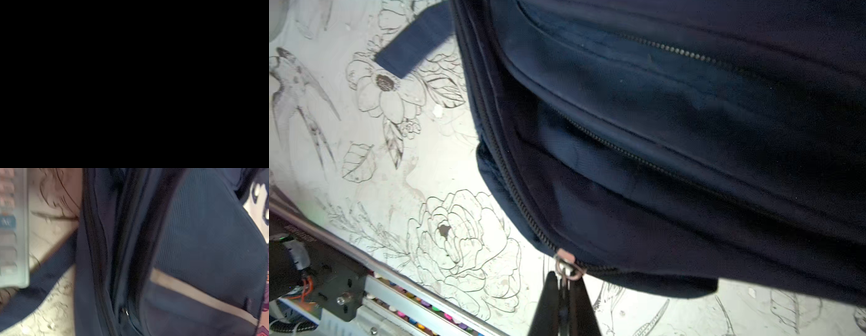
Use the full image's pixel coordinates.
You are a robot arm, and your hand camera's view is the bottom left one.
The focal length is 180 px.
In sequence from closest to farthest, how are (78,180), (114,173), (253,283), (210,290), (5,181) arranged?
(5,181) → (114,173) → (78,180) → (210,290) → (253,283)

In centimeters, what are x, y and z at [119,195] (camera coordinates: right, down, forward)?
(-1.3, -4.0, 14.1)

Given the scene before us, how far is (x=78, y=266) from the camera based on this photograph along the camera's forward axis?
0.499 ft

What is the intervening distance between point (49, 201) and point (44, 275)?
0.193 feet

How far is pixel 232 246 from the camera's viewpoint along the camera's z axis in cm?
21.5

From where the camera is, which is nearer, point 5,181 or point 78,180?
point 5,181

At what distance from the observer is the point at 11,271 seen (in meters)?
0.119

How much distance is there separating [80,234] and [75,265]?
0.112 feet

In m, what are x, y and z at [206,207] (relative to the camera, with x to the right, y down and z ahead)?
(0.062, -0.035, 0.169)

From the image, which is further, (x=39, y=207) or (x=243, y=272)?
(x=243, y=272)

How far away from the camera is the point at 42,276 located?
145 millimetres

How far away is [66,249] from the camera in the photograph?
6.22 inches

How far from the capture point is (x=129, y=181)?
0.138 metres

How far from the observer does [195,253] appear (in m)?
0.169

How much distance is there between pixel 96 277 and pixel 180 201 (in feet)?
0.286

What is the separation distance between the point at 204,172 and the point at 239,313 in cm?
18.4

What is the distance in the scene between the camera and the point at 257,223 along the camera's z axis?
0.276 m
